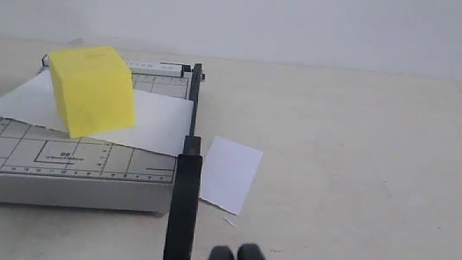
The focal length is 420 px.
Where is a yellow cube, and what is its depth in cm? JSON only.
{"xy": [92, 76], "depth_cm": 37.5}
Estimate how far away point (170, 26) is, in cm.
65.8
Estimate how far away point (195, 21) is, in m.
0.652
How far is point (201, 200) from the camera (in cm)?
40.6
